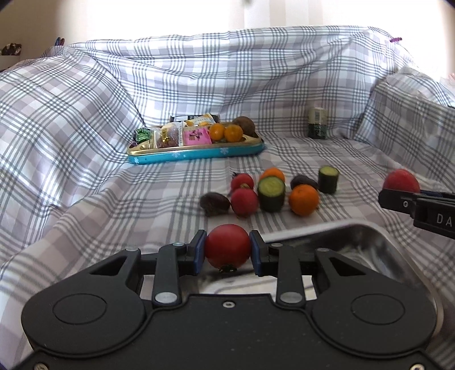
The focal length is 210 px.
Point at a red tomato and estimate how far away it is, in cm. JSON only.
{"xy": [227, 245], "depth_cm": 12.9}
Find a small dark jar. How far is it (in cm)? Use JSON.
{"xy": [318, 122], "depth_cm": 55.7}
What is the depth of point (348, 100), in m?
0.536
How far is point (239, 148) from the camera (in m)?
0.436
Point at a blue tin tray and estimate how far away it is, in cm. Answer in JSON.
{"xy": [196, 152], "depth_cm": 42.7}
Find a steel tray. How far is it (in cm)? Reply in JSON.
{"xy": [370, 236], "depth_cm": 21.8}
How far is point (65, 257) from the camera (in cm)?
14.6
